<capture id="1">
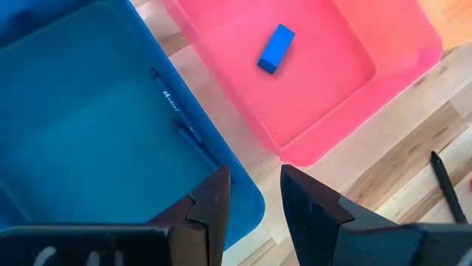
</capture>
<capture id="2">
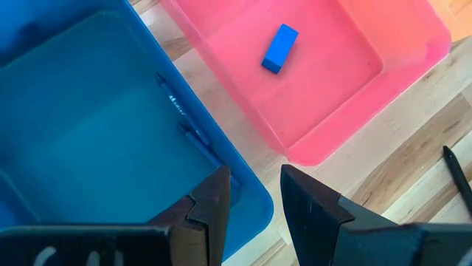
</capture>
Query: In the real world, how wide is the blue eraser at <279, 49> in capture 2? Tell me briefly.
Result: Close to 2.1 cm.
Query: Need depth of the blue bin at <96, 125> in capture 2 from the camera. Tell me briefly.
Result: Roughly 22.7 cm from the viewpoint.
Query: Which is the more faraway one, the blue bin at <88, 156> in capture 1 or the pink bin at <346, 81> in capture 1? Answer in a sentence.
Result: The pink bin is the farther one.
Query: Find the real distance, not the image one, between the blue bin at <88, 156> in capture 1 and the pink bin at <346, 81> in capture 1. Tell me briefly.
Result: Somewhere around 28.1 cm.
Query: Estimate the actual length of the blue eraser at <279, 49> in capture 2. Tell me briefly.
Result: Around 5.0 cm long.
